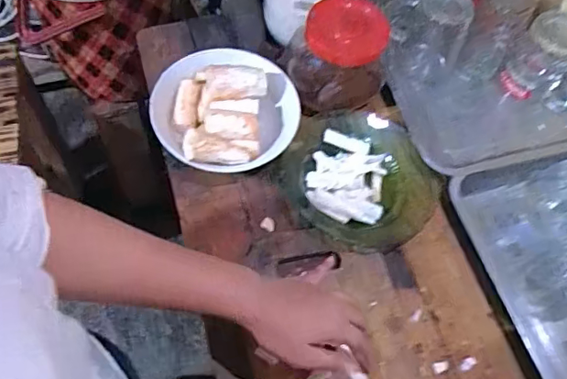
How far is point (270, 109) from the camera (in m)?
0.646
